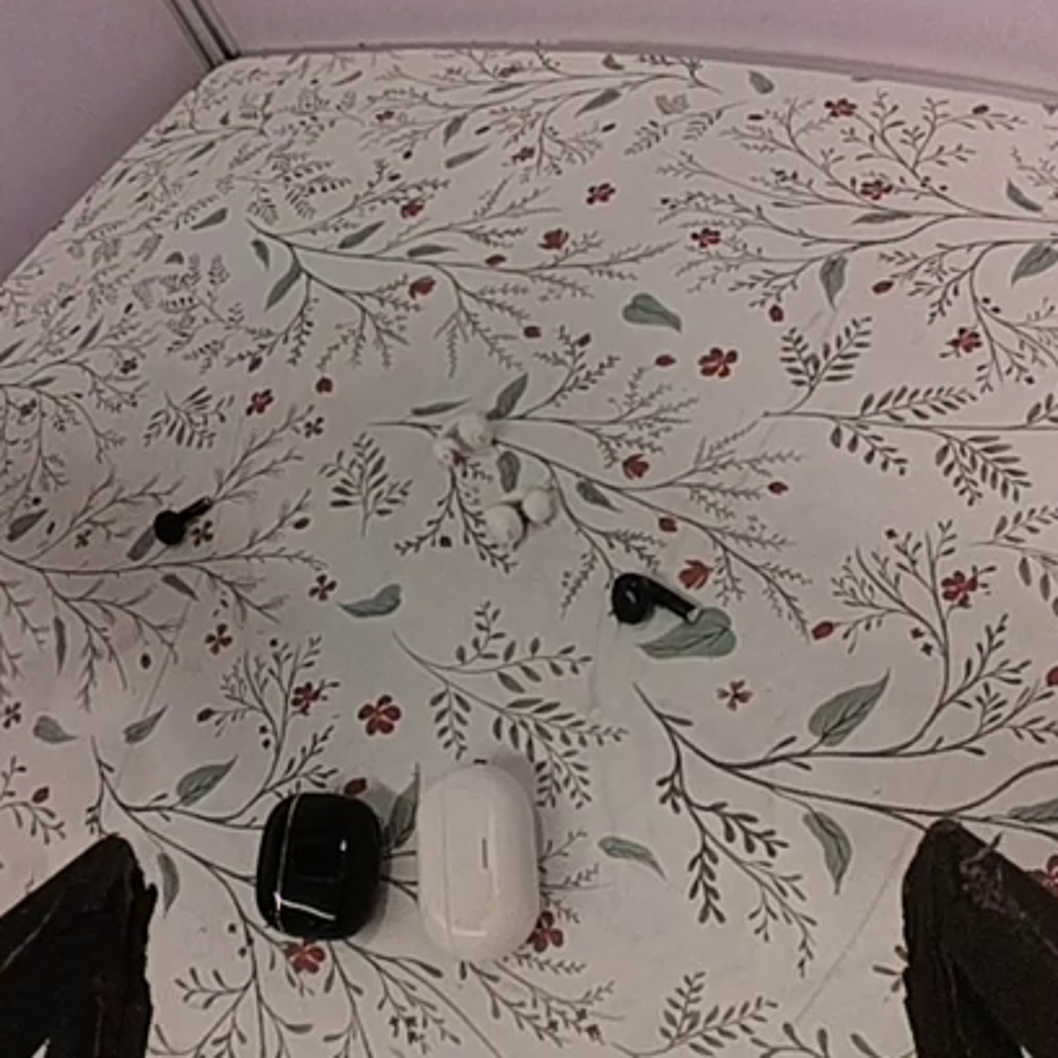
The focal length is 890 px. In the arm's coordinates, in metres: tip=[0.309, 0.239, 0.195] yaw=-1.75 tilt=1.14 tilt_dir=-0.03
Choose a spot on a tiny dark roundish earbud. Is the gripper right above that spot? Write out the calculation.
Tiny dark roundish earbud: at (634, 597)
Spot straight below the gripper: (716, 972)
Gap right in the picture ≈ -0.014 m
Gap up in the picture ≈ 0.132 m
Picture right, in the arm's axes = (cos(yaw), sin(yaw)) = (cos(-1.75), sin(-1.75)) = (-0.178, -0.984)
Picture up, in the arm's axes = (-sin(yaw), cos(yaw)) = (0.984, -0.178)
Move = gap right × picture right + gap up × picture up = -0.014 × (-0.178, -0.984) + 0.132 × (0.984, -0.178) = (0.132, -0.010) m
New position = tip + move = (0.309, 0.239) + (0.132, -0.010) = (0.441, 0.229) m
Length of the move = √(0.132² + (-0.010)²) = 0.132 m
Lined up (within 0.02 m)? 0.132 ≥ 0.02, so no
